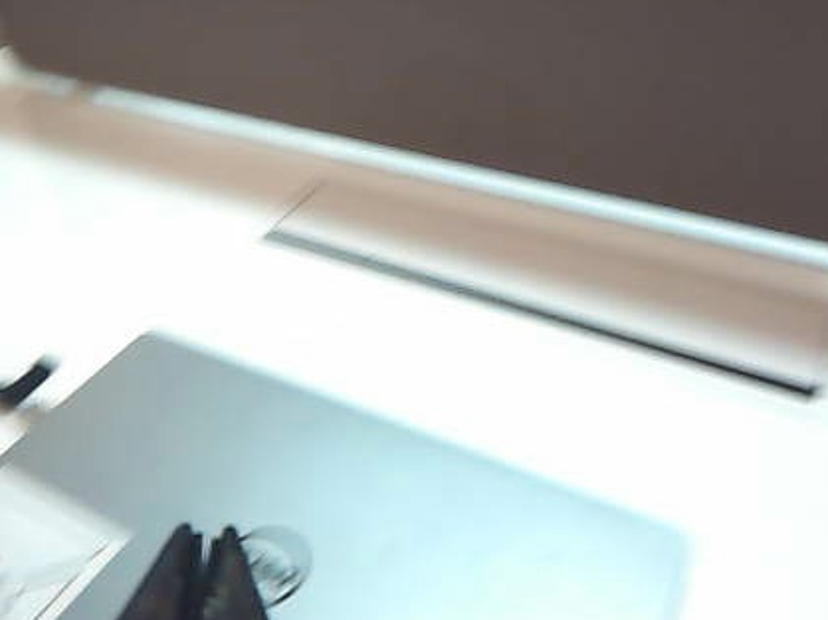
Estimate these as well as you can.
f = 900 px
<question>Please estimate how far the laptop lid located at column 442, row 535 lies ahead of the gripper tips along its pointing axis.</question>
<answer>0.219 meters.</answer>
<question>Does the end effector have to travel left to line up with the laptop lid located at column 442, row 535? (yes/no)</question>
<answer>No.</answer>
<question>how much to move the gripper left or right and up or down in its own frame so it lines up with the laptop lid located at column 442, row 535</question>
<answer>Right: 0.073 meters; down: 0.265 meters.</answer>
